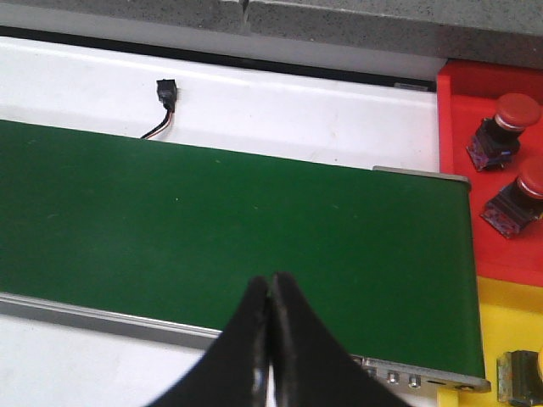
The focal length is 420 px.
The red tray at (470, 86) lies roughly 43.4 centimetres from the fingertips.
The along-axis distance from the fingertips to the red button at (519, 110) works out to 26.7 centimetres.
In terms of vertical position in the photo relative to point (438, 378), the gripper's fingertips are further up.
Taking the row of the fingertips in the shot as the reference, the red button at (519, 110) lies above it.
